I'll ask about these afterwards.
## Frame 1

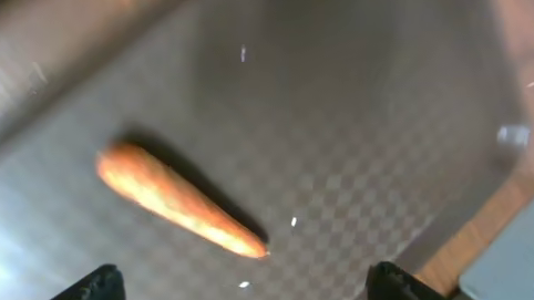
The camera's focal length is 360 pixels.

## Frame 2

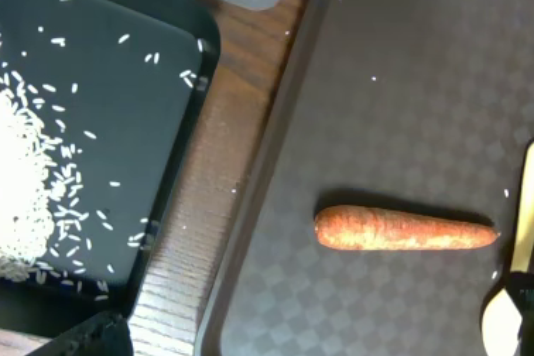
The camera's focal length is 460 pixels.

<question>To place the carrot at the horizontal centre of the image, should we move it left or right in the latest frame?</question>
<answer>left</answer>
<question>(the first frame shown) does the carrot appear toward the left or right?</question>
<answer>left</answer>
